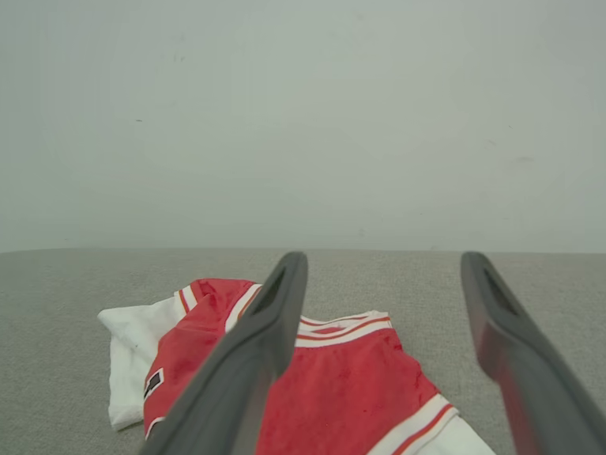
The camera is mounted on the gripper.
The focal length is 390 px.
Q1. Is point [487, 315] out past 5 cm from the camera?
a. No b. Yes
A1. b

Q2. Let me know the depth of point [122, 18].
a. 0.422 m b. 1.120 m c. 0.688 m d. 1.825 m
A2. c

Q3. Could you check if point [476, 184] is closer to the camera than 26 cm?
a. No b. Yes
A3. a

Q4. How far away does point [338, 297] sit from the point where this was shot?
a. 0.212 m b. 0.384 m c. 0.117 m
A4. b

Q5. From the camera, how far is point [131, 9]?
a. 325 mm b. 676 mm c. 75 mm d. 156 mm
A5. b

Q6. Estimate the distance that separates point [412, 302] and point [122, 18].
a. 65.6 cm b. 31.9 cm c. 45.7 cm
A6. a

